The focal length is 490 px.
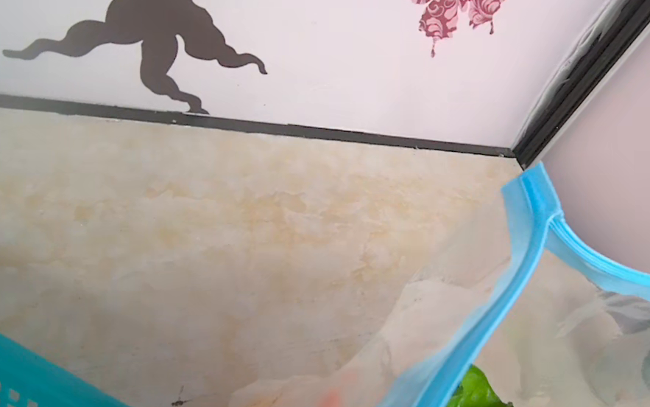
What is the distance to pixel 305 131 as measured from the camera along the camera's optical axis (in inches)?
26.49

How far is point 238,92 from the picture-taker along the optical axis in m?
0.623

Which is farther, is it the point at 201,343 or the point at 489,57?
the point at 489,57

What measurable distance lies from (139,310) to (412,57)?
1.483ft

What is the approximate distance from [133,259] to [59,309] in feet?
0.222

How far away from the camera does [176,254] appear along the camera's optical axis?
469mm

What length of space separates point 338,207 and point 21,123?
0.317 meters

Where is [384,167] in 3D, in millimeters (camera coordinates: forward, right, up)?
(655, 83, 45)

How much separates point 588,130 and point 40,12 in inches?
28.95

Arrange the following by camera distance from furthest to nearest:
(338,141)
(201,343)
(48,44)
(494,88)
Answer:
(494,88), (338,141), (48,44), (201,343)

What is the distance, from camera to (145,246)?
0.463 metres

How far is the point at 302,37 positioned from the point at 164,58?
0.510ft

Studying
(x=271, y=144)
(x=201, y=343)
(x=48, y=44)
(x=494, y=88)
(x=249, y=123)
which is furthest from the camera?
(x=494, y=88)

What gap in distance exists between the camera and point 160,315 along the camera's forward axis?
42.8 centimetres

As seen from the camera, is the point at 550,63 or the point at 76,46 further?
the point at 550,63

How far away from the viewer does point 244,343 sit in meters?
0.435

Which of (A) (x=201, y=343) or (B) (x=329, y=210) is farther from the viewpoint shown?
(B) (x=329, y=210)

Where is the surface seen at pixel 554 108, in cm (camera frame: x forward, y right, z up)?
(79.1, 38.7, 15.0)

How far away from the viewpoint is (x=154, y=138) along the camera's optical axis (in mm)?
546

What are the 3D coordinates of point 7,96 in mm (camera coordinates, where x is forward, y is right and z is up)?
(530, -308, 98)

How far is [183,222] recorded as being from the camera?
0.493 meters

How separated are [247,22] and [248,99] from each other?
0.314 feet

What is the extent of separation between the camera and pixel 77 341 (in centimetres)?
39.4
